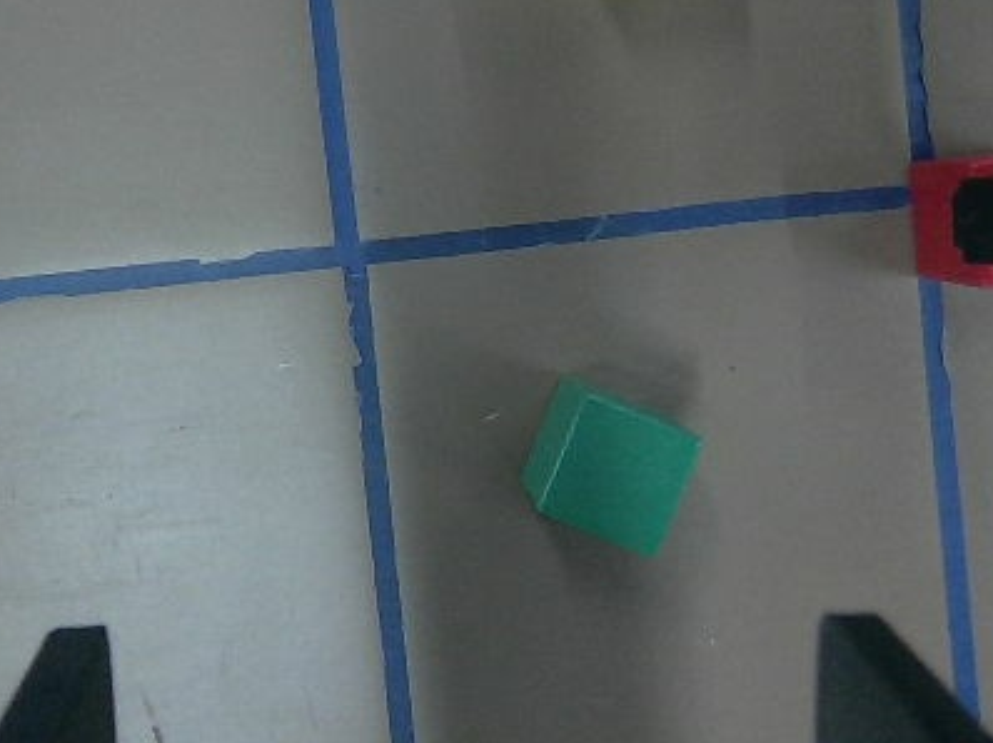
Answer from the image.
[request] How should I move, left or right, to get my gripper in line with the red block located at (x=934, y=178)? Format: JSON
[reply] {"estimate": "right"}
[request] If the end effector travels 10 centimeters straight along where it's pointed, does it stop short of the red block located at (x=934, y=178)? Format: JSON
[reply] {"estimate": true}
